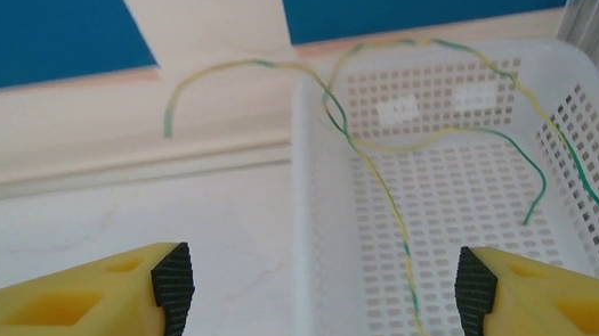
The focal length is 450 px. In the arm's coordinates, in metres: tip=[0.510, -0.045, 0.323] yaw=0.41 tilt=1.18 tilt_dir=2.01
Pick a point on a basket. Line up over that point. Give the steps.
Basket: at (463, 190)
Going straight down, the gripper lands: below the picture
Gap right in the picture ~ 0.110 m
Gap up in the picture ~ 0.185 m
Picture right, in the arm's axes = (cos(yaw), sin(yaw)) = (cos(0.41), sin(0.41)) = (0.917, 0.399)
Picture up, in the arm's axes = (-sin(yaw), cos(yaw)) = (-0.399, 0.917)
Move = gap right * picture right + gap up * picture up = 0.110 * (0.917, 0.399) + 0.185 * (-0.399, 0.917) = (0.027, 0.214) m
Goal = tip + move = (0.510, -0.045) + (0.027, 0.214) = (0.537, 0.169) m
Length of the move = sqrt(0.027**2 + 0.214**2) = 0.216 m
Lined up already (within 0.02 m)? 0.216 >= 0.02, so no
